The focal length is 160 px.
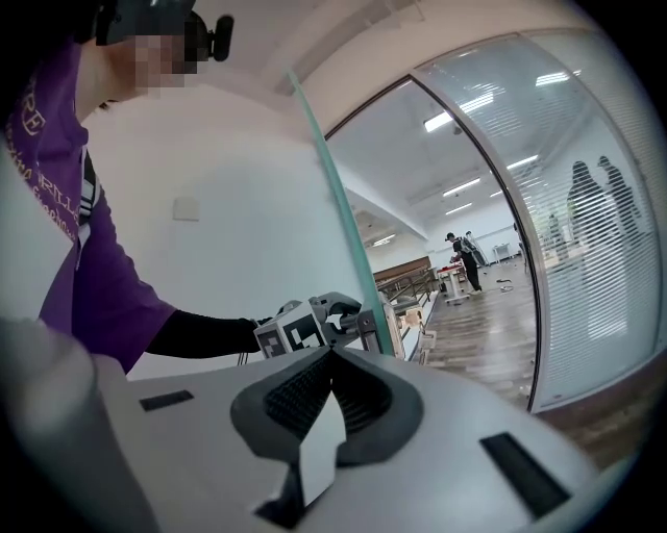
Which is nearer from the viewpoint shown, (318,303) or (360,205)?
(318,303)

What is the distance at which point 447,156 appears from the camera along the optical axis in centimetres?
292.0

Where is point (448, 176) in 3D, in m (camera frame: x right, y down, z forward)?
(3.512, -2.798, 3.716)

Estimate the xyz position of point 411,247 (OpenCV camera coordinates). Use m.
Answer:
(2.218, -0.608, 4.142)

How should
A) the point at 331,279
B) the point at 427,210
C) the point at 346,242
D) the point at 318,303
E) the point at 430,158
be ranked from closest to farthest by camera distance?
the point at 318,303, the point at 331,279, the point at 346,242, the point at 430,158, the point at 427,210

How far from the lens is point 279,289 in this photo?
0.599 metres

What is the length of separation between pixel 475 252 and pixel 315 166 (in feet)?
9.880

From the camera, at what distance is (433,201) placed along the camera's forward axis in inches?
172.34

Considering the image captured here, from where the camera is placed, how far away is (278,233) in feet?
2.200

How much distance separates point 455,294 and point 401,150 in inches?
136.26

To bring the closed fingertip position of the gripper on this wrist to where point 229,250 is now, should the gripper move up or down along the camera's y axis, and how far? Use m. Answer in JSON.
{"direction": "up", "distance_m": 0.118}

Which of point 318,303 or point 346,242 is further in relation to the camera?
point 346,242

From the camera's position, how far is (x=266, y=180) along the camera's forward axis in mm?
694

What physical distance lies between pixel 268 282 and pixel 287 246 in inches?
7.68

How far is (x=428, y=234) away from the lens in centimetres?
456.6

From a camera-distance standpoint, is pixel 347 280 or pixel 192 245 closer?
pixel 192 245

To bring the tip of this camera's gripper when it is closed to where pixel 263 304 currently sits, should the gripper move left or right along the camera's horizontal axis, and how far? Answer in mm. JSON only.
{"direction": "left", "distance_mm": 242}

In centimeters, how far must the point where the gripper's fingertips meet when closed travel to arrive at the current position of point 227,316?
46.9

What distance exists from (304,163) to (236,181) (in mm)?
579

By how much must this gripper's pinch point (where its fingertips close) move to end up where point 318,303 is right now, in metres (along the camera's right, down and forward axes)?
(-0.015, 0.001, 0.135)

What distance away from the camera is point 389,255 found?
4.052 metres

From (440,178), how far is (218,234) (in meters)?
5.563

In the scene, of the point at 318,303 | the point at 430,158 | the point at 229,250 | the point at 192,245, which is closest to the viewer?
the point at 318,303

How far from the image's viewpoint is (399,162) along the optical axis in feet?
9.888

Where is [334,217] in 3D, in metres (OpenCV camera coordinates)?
(0.011, -0.345, 1.018)

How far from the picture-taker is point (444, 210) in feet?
14.208

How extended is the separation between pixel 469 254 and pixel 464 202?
313.3cm
